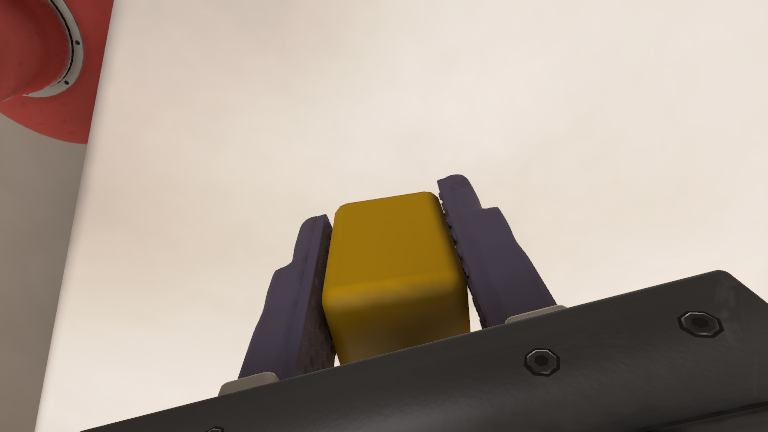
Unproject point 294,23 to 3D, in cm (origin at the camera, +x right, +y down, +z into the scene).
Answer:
(-5.9, -12.8, 27.1)

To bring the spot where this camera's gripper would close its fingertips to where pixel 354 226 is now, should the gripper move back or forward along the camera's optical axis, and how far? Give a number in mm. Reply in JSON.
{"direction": "back", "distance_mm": 23}

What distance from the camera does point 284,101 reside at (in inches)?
11.65

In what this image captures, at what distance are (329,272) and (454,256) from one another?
34mm

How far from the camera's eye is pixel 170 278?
0.37 metres

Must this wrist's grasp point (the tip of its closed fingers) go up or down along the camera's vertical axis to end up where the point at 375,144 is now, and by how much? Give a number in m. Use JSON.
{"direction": "up", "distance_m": 0.056}

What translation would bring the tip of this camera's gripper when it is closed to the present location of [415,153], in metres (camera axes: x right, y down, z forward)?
(0.023, -0.050, 0.166)

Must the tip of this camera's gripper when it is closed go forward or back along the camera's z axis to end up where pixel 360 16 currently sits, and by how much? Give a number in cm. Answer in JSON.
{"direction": "forward", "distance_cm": 11.8}

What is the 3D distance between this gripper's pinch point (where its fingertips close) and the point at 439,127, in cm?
17.6

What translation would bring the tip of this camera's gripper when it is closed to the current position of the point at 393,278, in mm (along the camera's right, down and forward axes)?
(1, 15, -50)

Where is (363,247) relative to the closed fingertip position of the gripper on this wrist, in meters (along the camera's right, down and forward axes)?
(-0.008, 0.008, -0.035)

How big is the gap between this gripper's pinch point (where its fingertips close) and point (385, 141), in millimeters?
171

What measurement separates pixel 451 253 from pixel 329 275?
33 millimetres

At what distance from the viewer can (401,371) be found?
6.2cm

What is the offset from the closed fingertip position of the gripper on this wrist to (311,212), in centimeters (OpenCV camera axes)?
(-6.2, -0.4, 18.8)

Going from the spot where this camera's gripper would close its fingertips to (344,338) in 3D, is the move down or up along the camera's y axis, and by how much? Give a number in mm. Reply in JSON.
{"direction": "down", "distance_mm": 31}

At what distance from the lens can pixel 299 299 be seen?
4.30 inches

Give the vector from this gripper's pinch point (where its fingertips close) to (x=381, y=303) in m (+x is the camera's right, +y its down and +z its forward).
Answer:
(-0.002, 0.021, -0.051)

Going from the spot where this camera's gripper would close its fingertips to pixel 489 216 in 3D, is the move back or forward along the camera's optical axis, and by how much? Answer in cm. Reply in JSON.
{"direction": "back", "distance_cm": 3.9}

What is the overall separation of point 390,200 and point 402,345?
0.05 m
